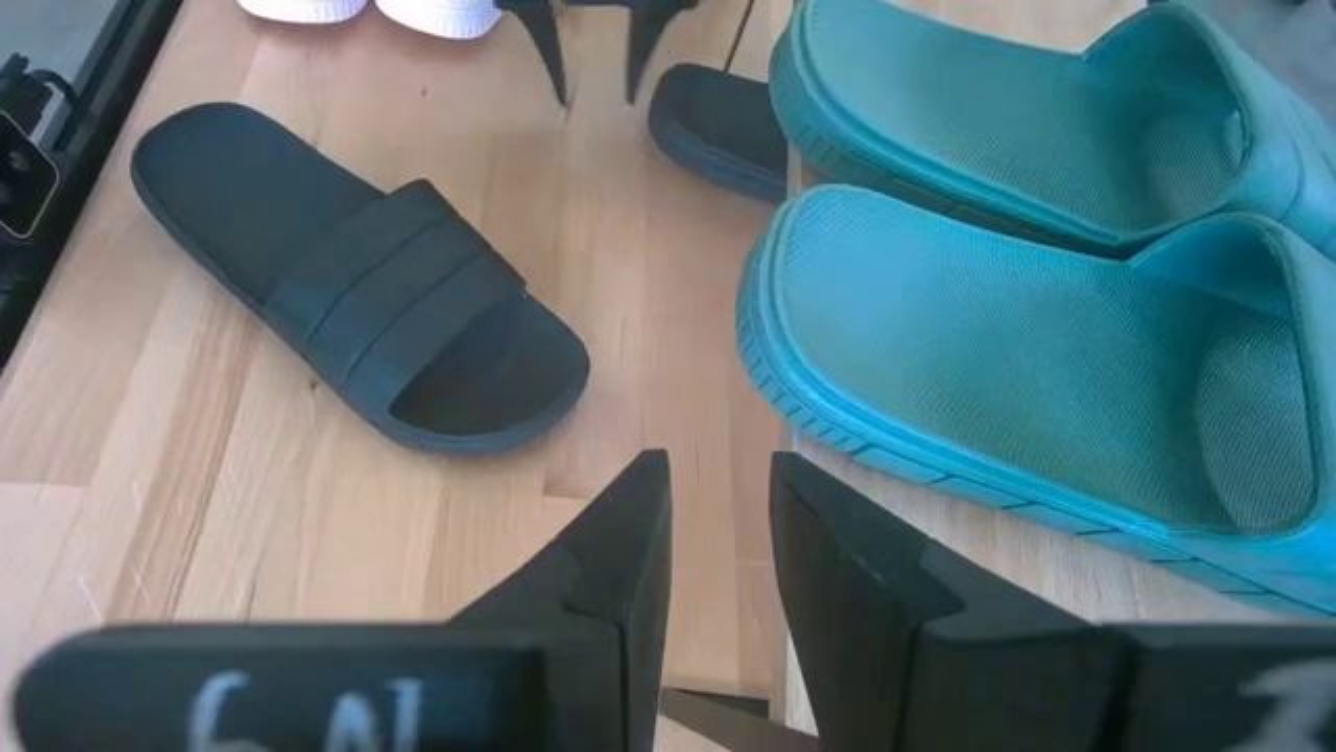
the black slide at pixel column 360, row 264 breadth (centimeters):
9.5
